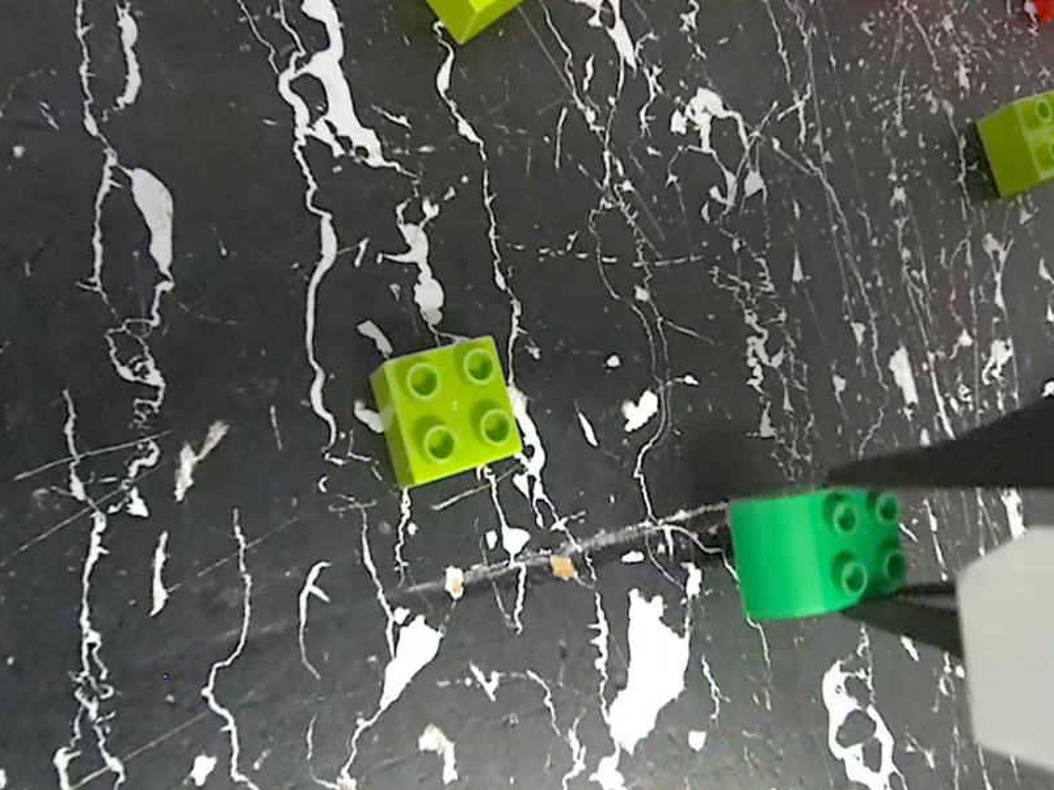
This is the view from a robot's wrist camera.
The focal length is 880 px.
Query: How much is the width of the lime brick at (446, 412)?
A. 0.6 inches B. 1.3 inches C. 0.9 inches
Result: B
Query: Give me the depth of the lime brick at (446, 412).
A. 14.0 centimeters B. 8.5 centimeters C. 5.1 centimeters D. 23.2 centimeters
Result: D
